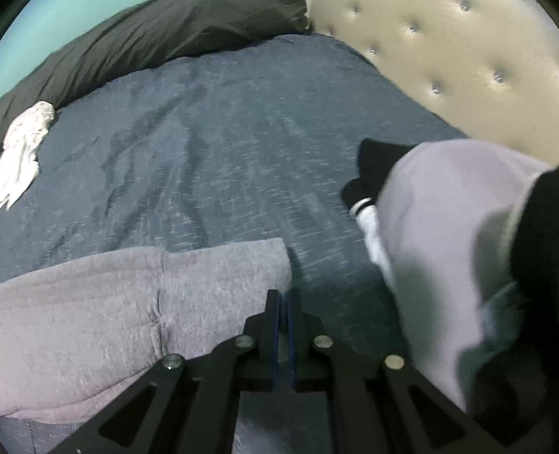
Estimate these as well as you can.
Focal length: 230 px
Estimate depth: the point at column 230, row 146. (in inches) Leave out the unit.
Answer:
9.6
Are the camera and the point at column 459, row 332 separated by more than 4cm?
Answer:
yes
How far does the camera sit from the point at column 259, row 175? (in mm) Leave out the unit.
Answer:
219
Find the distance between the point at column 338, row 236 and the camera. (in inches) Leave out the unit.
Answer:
7.1
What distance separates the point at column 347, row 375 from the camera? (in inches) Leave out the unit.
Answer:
2.3
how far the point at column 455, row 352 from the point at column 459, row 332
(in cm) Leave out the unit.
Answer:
1.1
